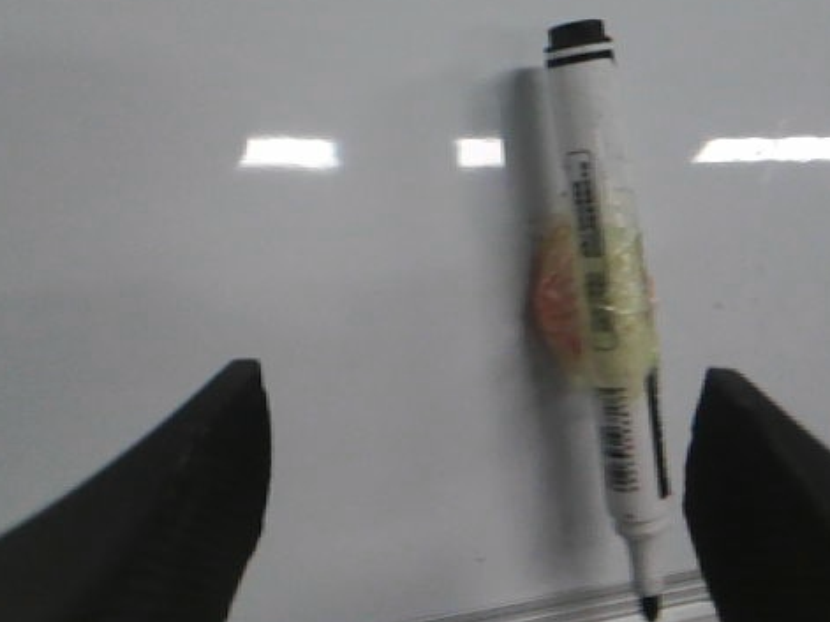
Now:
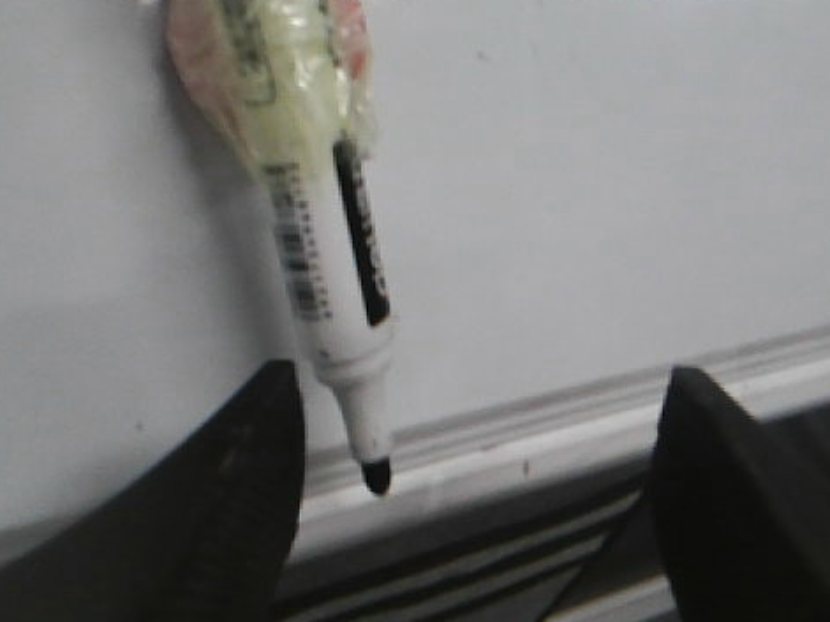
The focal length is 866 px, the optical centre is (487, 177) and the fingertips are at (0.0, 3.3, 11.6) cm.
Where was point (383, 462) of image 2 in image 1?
[656, 598]
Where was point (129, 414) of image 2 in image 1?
[478, 550]
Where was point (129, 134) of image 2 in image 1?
[499, 358]
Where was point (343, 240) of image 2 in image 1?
[649, 439]
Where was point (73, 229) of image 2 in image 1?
[460, 419]
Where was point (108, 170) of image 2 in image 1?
[484, 381]
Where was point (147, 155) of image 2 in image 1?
[507, 372]
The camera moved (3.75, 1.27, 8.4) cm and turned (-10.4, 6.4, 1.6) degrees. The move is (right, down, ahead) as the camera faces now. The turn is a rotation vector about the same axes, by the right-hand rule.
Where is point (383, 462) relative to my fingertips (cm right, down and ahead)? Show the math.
Match in image 1: (656, 598)
Lens distortion: small
With the camera's turn undone = (656, 598) rotated by (10.4, -6.4, -1.6) degrees = (558, 410)
Parallax in x = 558 - 383 = 175 px
Pixels from centre = 558 - 487 = 71 px
Depth = (focal length * move right - pixels from centre * move ahead) / parallax = (866 * 3.75 - 71 * 8.4) / 175 = (3247.5 - 596.4) / 175 = 2651.1 / 175 = 15.1 cm
Right of the camera = (x - centre x) * depth / focal length = (383 - 487) * 15.1 / 866 = -1.8 cm
Down from the camera = (y - centre y) * depth / focal length = (462 - 177) * 15.1 / 866 = 5.0 cm
Offset = (right, down, depth) - fingertips = (-1.8, 5.0, 15.1) - (0.0, 3.3, 11.6) = (-1.8, 1.7, 3.5) cm
Would the fingertips close on that exact spot? no
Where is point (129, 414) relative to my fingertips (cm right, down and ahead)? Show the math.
Match in image 1: (478, 550)
Lens distortion: small
With the camera's turn undone = (478, 550) rotated by (10.4, -6.4, -1.6) degrees = (392, 378)
Parallax in x = 392 - 129 = 263 px
Pixels from centre = 392 - 487 = -95 px
Depth = (focal length * move right - pixels from centre * move ahead) / parallax = (866 * 3.75 - (-95) * 8.4) / 263 = (3247.5 - (-798)) / 263 = 4045.5 / 263 = 15.4 cm
Right of the camera = (x - centre x) * depth / focal length = (129 - 487) * 15.4 / 866 = -6.4 cm
Down from the camera = (y - centre y) * depth / focal length = (414 - 177) * 15.4 / 866 = 4.2 cm
Offset = (right, down, depth) - fingertips = (-6.4, 4.2, 15.4) - (0.0, 3.3, 11.6) = (-6.4, 0.9, 3.8) cm
Would the fingertips close on that exact spot? no
